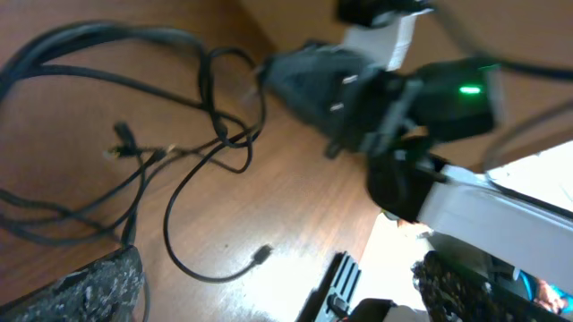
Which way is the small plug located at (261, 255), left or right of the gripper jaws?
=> left
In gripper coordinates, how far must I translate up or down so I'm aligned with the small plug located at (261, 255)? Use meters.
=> Shift 0.299 meters down.
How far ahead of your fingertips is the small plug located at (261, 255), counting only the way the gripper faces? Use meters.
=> 0.313 meters from the fingertips.
